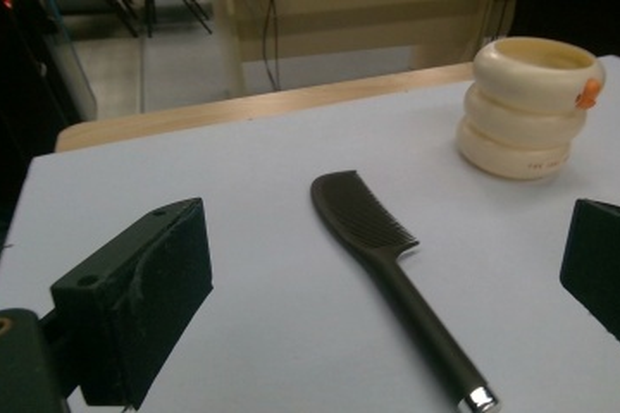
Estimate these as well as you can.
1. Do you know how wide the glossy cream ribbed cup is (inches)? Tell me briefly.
Around 3.7 inches across.
